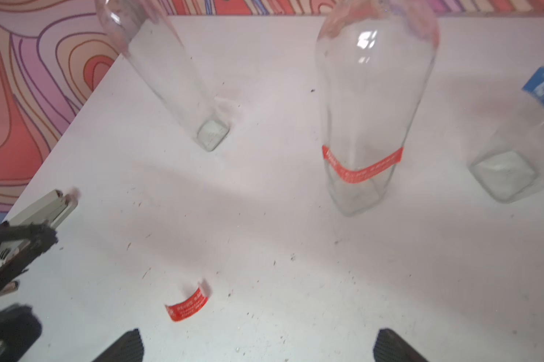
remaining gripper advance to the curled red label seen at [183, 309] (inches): 6.1
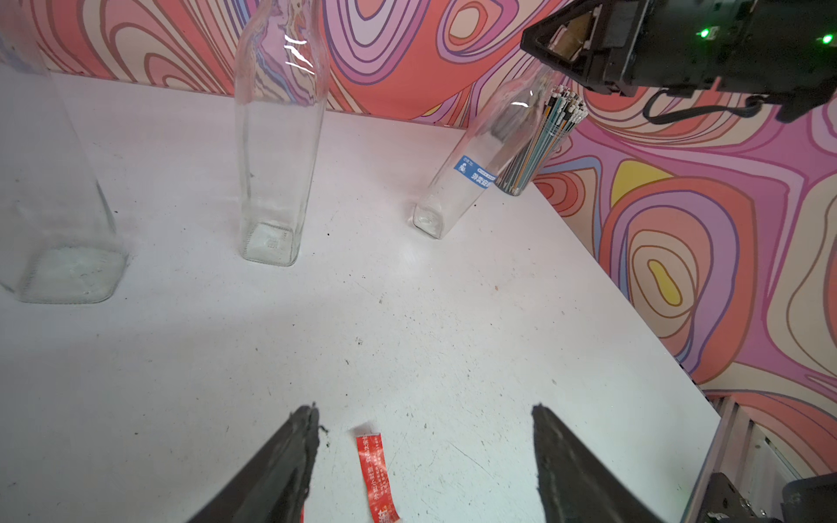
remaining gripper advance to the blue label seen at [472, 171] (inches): 12.3
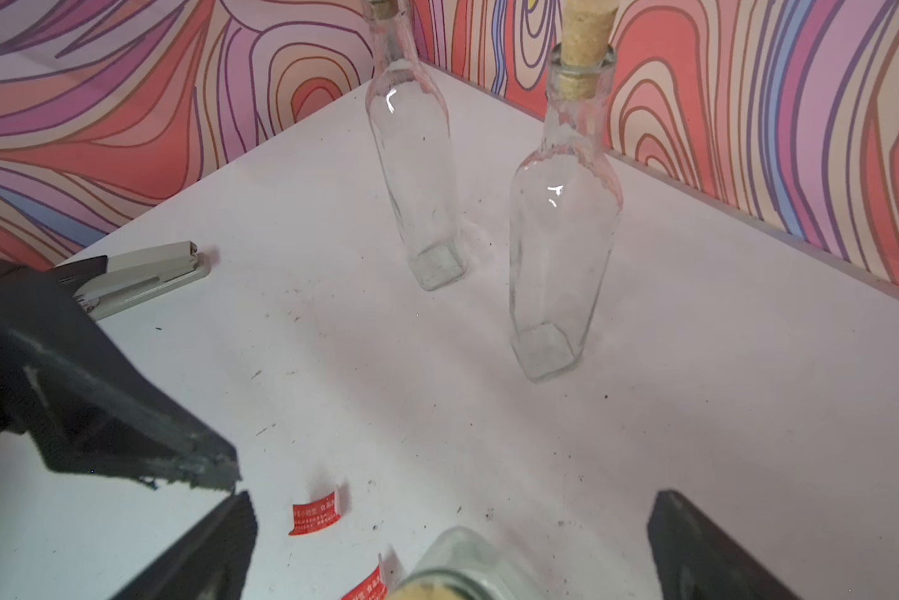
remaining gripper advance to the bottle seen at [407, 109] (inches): 10.1
